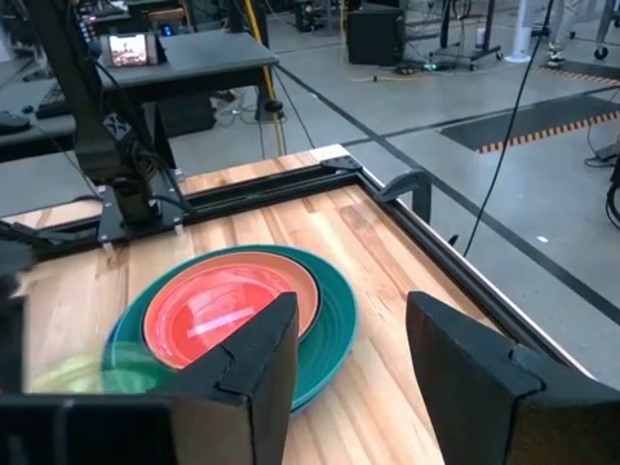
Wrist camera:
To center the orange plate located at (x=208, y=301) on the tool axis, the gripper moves 0.138 m left and 0.185 m down.
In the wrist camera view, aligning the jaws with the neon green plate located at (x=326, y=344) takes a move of 0.004 m left and 0.187 m down.
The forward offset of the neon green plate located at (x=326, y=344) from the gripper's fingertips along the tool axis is 0.246 m.
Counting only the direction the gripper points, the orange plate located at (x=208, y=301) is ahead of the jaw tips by 0.324 m.
